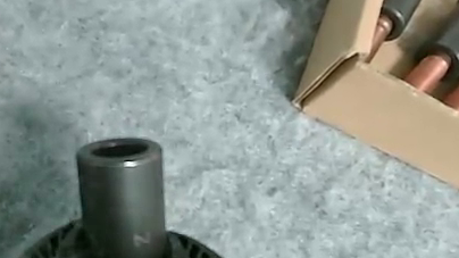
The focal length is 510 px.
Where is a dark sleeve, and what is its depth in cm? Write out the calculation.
Location: (120, 217)
Opposite edges: (83, 228), (165, 222)
Span in the image = sqrt((165 - 83)^2 + (228 - 222)^2) = 82 px
Real span: about 1.7 cm
Depth = focal length * real span / span in the image = 510 * 1.7 / 82 = 10.6 cm
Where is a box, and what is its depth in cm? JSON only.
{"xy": [415, 114], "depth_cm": 16.4}
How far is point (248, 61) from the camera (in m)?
0.190
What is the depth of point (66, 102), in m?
0.169
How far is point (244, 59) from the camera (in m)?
0.190
